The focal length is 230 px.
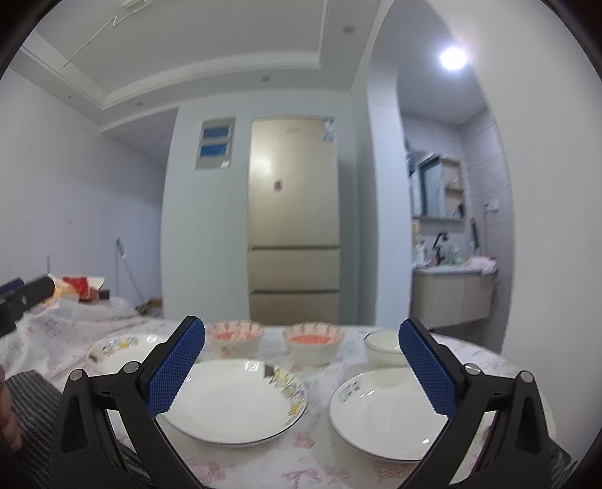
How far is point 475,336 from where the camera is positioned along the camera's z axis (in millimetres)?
1631

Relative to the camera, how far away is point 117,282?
2362 millimetres

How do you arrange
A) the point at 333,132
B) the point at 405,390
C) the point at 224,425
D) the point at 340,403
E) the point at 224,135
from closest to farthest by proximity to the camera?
the point at 224,425, the point at 340,403, the point at 405,390, the point at 333,132, the point at 224,135

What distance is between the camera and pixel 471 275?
4.413ft

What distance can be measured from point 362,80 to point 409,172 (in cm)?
81.3

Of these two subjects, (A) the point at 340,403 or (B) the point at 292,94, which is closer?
(A) the point at 340,403

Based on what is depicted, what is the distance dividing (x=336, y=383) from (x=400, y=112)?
2.325 metres

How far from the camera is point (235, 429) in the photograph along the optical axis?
20.5 cm

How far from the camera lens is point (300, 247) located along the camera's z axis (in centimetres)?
127.2

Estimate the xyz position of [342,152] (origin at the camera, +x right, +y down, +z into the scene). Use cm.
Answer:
(34.7, -83.4, 180.0)

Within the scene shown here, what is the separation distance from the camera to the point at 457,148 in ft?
5.876

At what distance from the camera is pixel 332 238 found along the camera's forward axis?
4.191 ft

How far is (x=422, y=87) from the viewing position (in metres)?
1.394

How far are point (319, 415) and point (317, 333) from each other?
229 mm

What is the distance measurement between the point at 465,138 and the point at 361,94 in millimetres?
1255

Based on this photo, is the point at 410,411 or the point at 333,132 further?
the point at 333,132

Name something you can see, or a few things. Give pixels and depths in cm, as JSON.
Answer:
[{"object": "plates", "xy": [233, 400], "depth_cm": 26.7}]

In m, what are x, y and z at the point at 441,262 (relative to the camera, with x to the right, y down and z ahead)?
(1.212, 0.094, 1.733)
